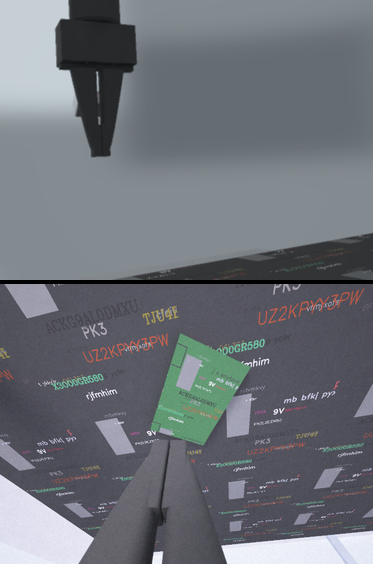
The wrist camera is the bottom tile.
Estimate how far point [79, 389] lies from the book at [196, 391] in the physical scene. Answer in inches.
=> 8.7in
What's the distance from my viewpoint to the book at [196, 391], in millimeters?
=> 248mm
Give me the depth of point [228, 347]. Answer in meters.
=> 0.226m
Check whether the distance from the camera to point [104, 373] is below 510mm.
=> yes
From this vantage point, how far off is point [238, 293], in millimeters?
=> 190mm
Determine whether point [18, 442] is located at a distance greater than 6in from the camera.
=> yes
